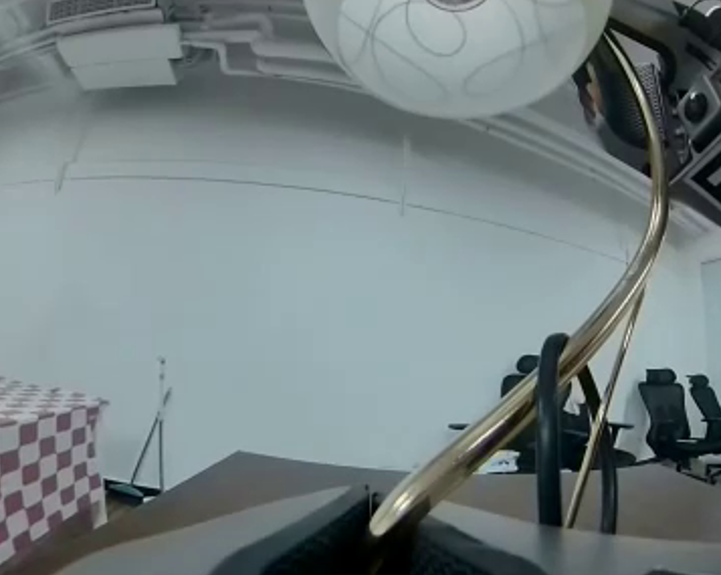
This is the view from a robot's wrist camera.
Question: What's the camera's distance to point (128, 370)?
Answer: about 158.3 cm

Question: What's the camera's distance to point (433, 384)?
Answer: about 187.2 cm

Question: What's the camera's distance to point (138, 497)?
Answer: about 136.8 cm

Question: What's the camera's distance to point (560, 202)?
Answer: about 238.3 cm

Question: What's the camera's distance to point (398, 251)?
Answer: about 201.4 cm

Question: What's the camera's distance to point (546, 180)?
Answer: about 240.2 cm

